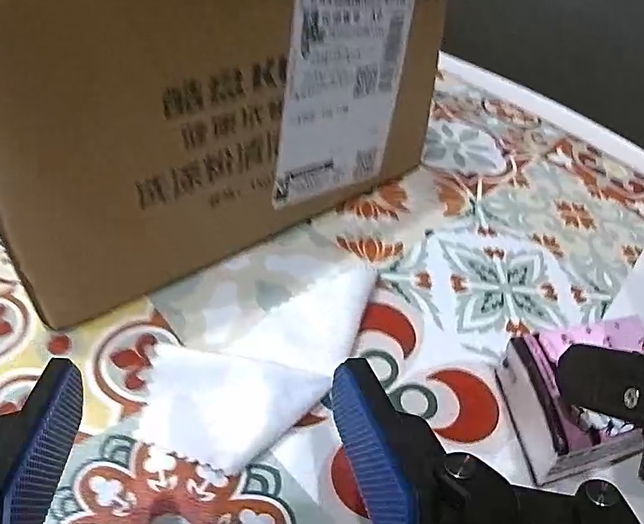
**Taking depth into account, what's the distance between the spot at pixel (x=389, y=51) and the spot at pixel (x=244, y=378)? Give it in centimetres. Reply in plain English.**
About 16.3 centimeters.

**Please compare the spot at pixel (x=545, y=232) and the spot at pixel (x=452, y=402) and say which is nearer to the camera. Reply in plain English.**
Should be the spot at pixel (x=452, y=402).

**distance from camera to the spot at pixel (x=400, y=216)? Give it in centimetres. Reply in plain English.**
The camera is 27.7 centimeters from the spot at pixel (x=400, y=216).

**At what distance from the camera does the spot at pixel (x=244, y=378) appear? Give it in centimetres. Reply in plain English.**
17.6 centimeters or so.

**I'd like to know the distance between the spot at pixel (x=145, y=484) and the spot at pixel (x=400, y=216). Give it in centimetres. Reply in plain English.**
About 18.8 centimeters, straight-line.

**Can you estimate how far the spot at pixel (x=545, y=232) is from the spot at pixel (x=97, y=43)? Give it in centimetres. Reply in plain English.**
Roughly 24.9 centimeters in a straight line.

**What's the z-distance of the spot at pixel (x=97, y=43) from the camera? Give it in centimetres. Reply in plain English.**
13.6 centimeters, roughly.

